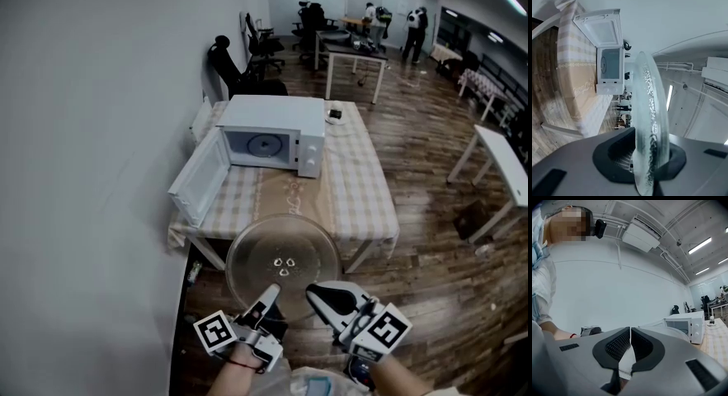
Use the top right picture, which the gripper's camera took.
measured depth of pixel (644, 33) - 1038mm.
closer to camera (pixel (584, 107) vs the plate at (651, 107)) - The plate at (651, 107).
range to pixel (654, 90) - 83mm.
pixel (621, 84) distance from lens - 627mm.
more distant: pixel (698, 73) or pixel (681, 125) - Pixel (681, 125).
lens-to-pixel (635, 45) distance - 1808mm.
